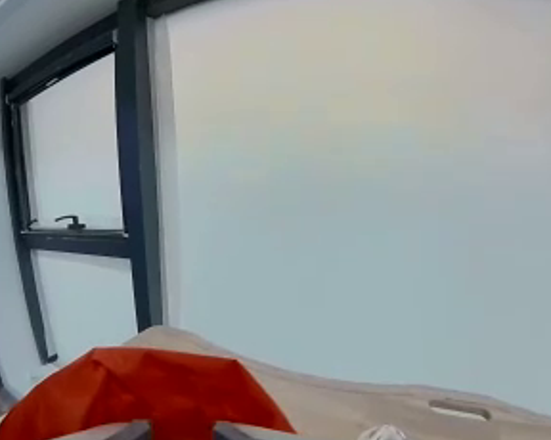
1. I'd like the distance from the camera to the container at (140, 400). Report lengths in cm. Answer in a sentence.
The camera sees the container at (140, 400) at a depth of 14.7 centimetres.
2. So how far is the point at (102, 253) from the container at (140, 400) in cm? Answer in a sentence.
The real-world distance between the point at (102, 253) and the container at (140, 400) is approximately 105.5 centimetres.
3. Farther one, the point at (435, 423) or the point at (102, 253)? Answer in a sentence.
Of the point at (435, 423) and the point at (102, 253), the camera is farther from the point at (102, 253).
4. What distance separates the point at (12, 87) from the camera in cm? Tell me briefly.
The depth of the point at (12, 87) is 109.5 centimetres.
